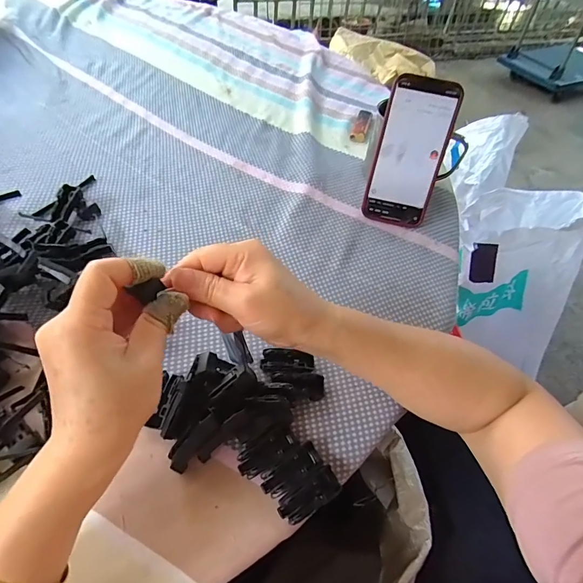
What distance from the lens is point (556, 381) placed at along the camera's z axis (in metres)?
1.360

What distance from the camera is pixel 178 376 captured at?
0.327 metres

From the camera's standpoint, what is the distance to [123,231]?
43.2 centimetres

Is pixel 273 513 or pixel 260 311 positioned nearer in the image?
pixel 260 311

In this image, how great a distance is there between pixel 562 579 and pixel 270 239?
36.7cm

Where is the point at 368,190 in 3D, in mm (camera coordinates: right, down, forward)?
(94, -124, 475)

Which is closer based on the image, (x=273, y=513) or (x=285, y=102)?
(x=273, y=513)

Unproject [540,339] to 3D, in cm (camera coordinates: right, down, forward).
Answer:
(62.0, 12.0, 96.8)

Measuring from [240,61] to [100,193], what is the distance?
0.430 metres

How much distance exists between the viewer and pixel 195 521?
0.906 ft

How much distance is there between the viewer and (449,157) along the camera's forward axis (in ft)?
3.911

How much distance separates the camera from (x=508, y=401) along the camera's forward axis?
12.34 inches

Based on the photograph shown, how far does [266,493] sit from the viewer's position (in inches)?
11.24

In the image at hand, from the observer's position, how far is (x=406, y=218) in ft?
1.570

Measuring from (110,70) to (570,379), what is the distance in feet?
5.222

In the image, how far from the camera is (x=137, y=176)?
1.624ft

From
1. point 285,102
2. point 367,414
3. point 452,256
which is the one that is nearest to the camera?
point 367,414

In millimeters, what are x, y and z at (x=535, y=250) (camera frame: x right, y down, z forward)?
(526, -88, 837)

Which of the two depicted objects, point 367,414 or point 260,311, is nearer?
point 260,311

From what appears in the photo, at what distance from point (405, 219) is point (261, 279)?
28.7 cm

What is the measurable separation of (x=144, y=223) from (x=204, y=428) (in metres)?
0.261

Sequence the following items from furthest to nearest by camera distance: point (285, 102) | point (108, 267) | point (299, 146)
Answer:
point (285, 102)
point (299, 146)
point (108, 267)

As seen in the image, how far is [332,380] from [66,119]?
1.715ft
